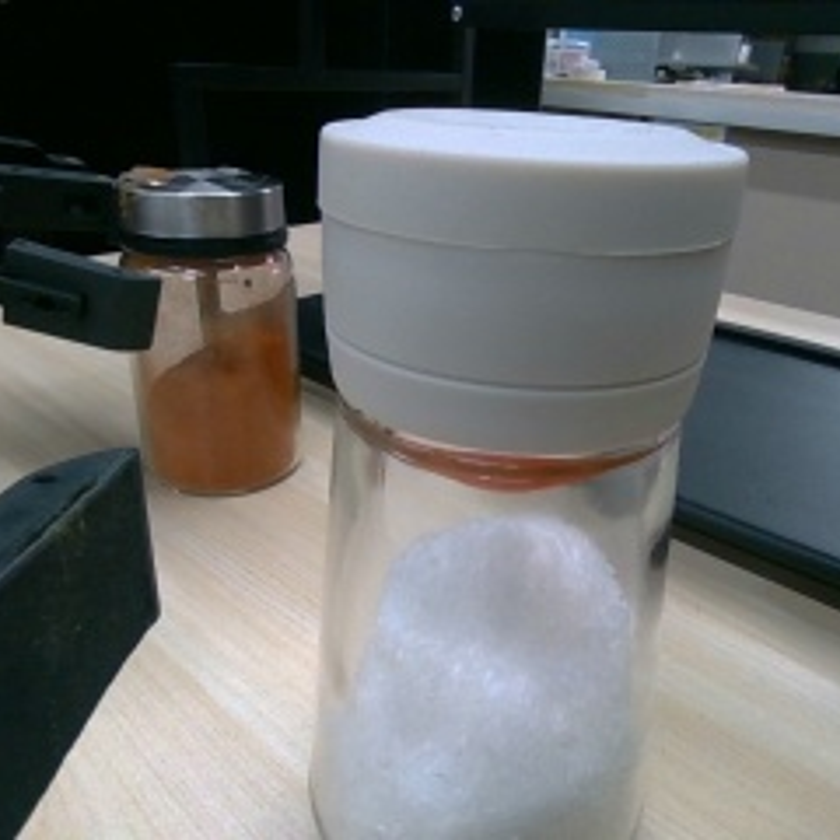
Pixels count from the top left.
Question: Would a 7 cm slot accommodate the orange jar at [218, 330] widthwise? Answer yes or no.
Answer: Yes

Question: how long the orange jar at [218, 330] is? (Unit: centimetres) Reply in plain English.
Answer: 11.6 cm end to end.

